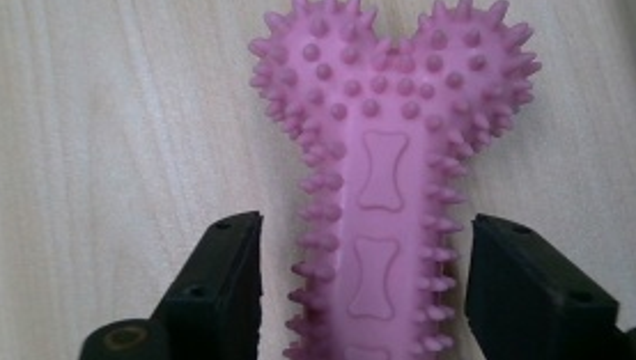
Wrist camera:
[INFO] the point at (455, 216) camera distance: 12 centimetres
[INFO] the point at (490, 315) distance from viewpoint: 9 centimetres
[INFO] est. distance the point at (492, 81) to the point at (634, 141): 5 centimetres
[INFO] farther object (the point at (474, 113) | the point at (529, 44)): the point at (529, 44)
[INFO] camera depth of the point at (634, 141): 12 centimetres
[INFO] distance between the point at (529, 44) and the point at (474, 113): 4 centimetres
